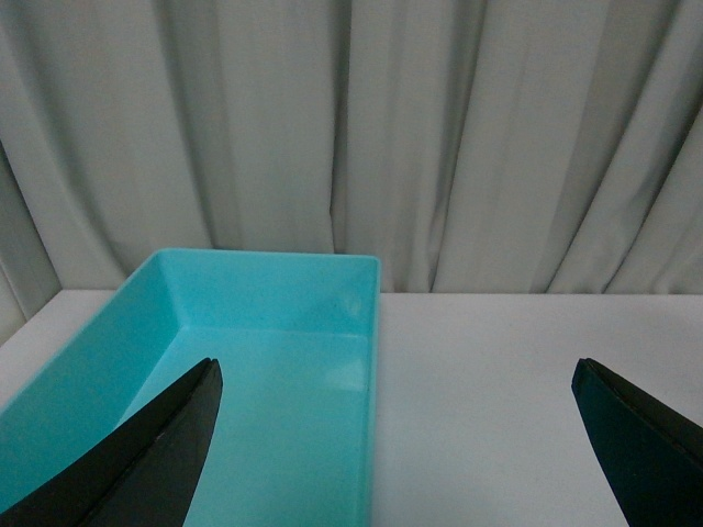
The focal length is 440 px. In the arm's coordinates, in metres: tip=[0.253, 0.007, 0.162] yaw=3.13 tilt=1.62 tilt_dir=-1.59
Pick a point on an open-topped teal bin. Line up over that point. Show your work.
Open-topped teal bin: pixel (100, 363)
Going straight down, the gripper lands: below the image
Offset right in the image ≈ -0.219 m
Offset up in the image ≈ 0.214 m
Image right, in the arm's axes = (cos(yaw), sin(yaw)) = (cos(3.13), sin(3.13)) = (-1.000, 0.012)
Image up, in the arm's axes = (-sin(yaw), cos(yaw)) = (-0.012, -1.000)
Move = offset right × image right + offset up × image up = -0.219 × (-1.000, 0.012) + 0.214 × (-0.012, -1.000) = (0.216, -0.217) m
Goal = tip + move = (0.253, 0.007) + (0.216, -0.217) = (0.469, -0.210) m
Distance to move = √(0.216² + (-0.217)²) = 0.306 m
Lined up before moving (within 0.02 m)? 0.306 ≥ 0.02, so no
